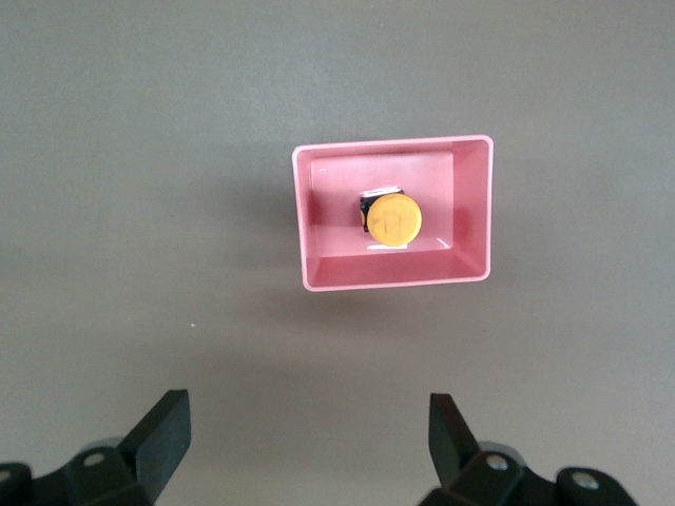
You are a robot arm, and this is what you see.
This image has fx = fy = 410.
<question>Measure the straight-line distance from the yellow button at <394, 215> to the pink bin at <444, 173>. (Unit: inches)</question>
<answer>Approximately 4.0 in.</answer>
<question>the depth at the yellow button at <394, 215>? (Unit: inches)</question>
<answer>Approximately 11.3 in.</answer>
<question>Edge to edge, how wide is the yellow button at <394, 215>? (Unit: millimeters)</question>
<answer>Approximately 38 mm.</answer>
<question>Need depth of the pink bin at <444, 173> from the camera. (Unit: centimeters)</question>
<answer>Approximately 36.1 cm.</answer>
